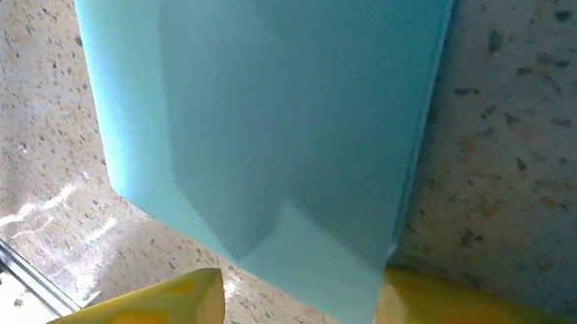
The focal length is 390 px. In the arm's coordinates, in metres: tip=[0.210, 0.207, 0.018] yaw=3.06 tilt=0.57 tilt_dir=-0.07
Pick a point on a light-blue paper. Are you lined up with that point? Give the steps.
Light-blue paper: at (264, 35)
Spot straight below the gripper: (321, 261)
Offset right in the image ~ -0.014 m
Offset up in the image ~ 0.056 m
Image right, in the arm's axes = (cos(yaw), sin(yaw)) = (cos(3.06), sin(3.06)) = (-0.997, 0.082)
Image up, in the arm's axes = (-sin(yaw), cos(yaw)) = (-0.082, -0.997)
Move = offset right * image right + offset up * image up = -0.014 * (-0.997, 0.082) + 0.056 * (-0.082, -0.997) = (0.009, -0.057) m
New position = tip + move = (0.210, 0.207) + (0.009, -0.057) = (0.219, 0.150) m
Distance to move = sqrt(0.009**2 + (-0.057)**2) = 0.058 m
Lined up (within 0.02 m)? 0.058 >= 0.02, so no
